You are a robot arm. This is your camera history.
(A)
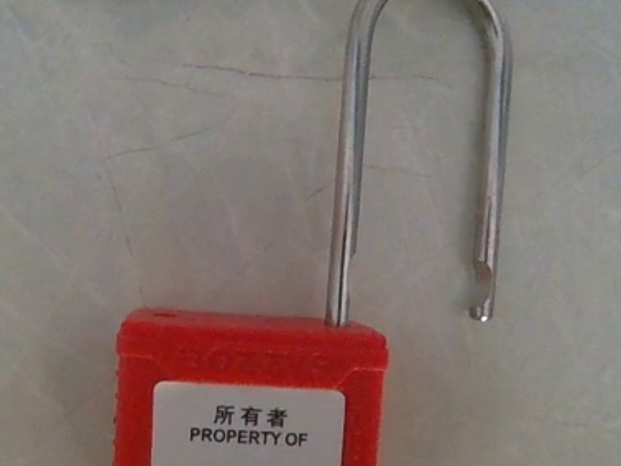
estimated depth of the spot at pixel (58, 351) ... 104 millimeters.
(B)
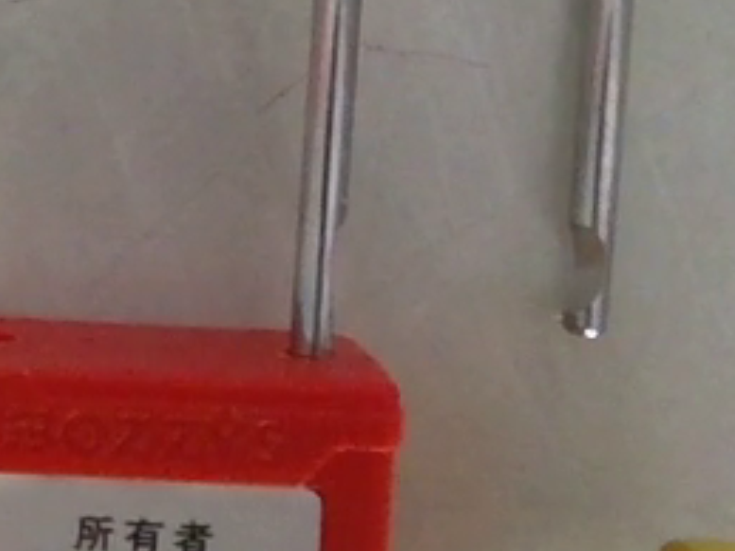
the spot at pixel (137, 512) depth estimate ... 84 millimeters.
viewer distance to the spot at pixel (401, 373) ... 108 millimeters.
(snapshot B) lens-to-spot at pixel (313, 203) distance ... 103 millimeters.
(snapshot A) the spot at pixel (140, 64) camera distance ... 106 millimeters.
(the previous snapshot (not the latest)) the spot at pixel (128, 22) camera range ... 105 millimeters.
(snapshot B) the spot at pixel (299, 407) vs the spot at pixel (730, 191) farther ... The spot at pixel (730, 191).
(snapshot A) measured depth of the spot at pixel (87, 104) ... 104 millimeters.
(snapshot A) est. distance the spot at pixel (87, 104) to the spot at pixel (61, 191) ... 15 millimeters.
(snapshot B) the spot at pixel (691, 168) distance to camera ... 110 millimeters.
